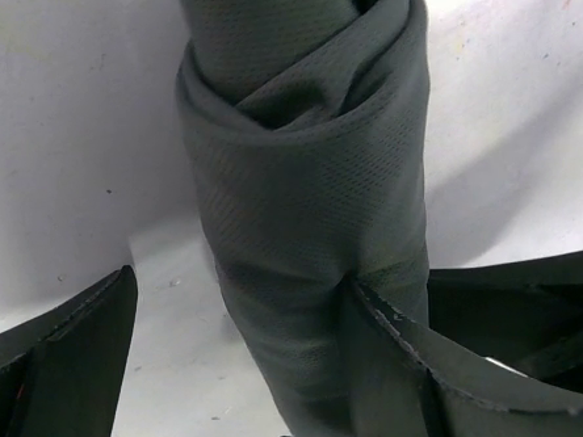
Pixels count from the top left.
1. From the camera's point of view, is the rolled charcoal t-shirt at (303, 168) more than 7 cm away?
yes
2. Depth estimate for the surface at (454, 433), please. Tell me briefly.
About 6.3 cm from the camera.
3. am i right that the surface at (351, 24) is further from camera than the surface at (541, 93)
no
